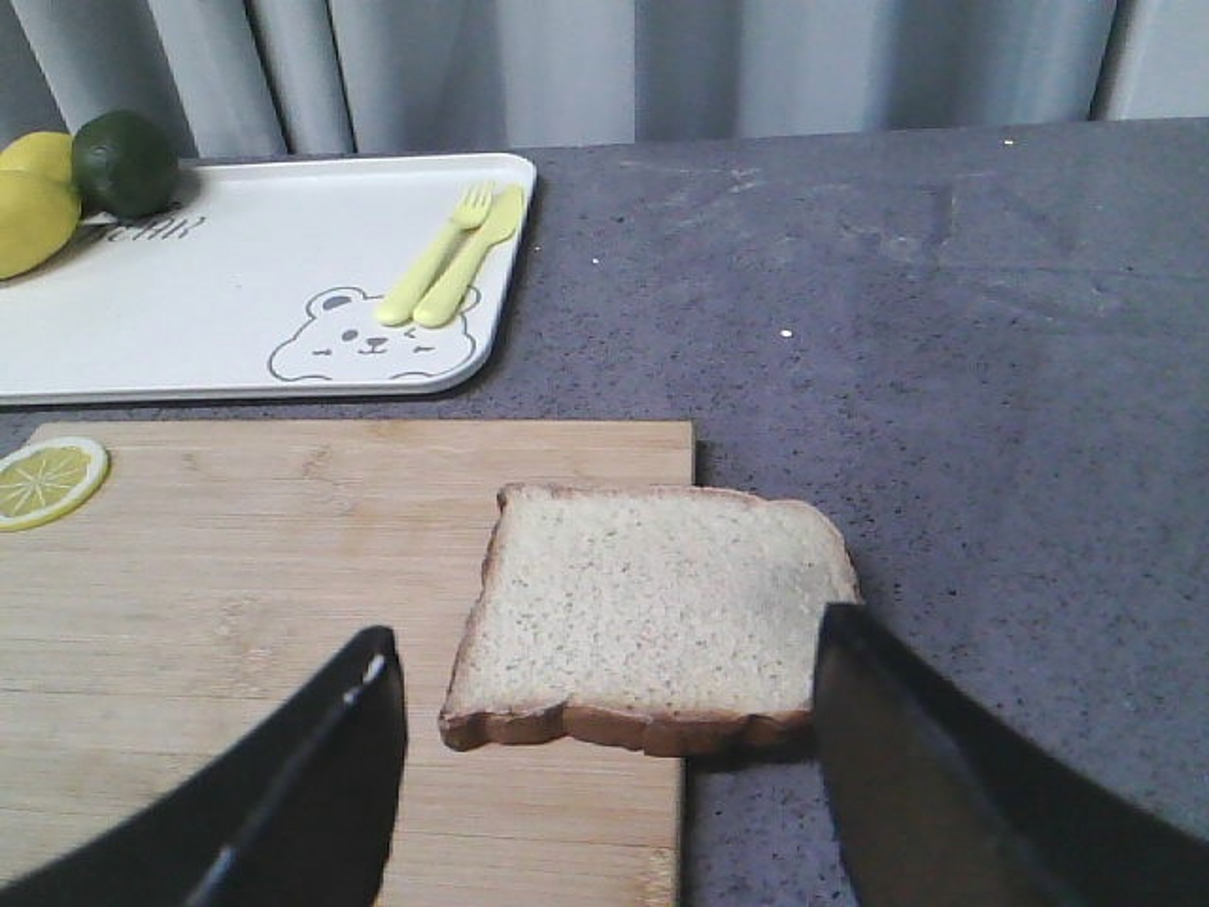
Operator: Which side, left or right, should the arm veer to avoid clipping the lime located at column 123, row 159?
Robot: right
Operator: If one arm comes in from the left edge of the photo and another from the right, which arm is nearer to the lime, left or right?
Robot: left
